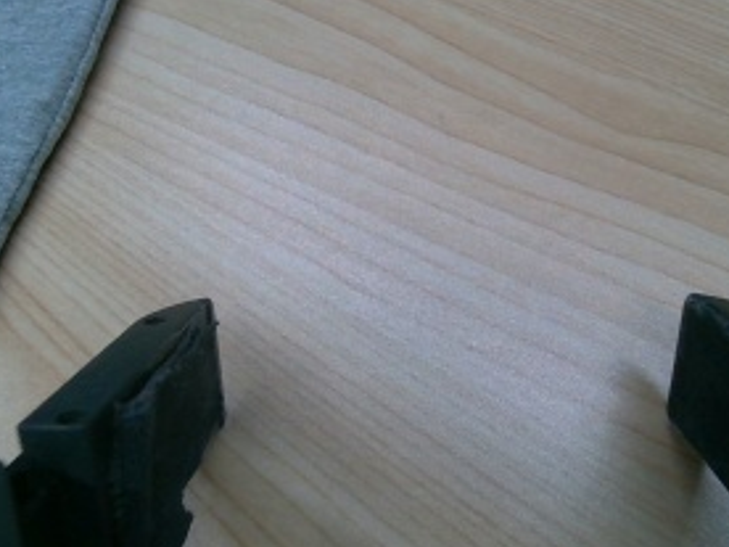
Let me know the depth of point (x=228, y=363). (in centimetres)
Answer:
10.9 centimetres
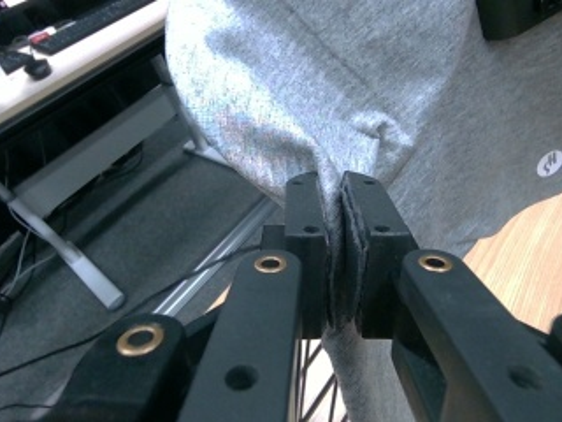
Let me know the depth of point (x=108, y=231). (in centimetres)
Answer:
173.4 centimetres
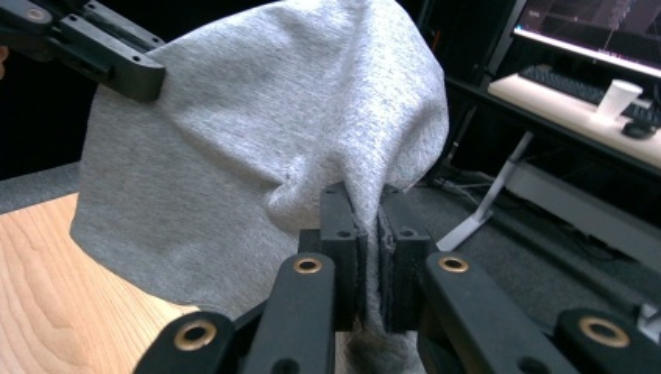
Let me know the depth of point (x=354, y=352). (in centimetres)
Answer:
9.4 centimetres
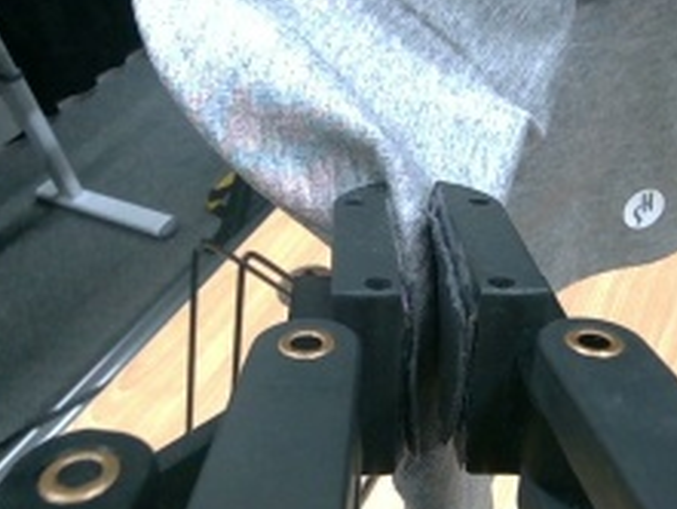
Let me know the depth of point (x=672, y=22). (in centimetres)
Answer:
20.4 centimetres
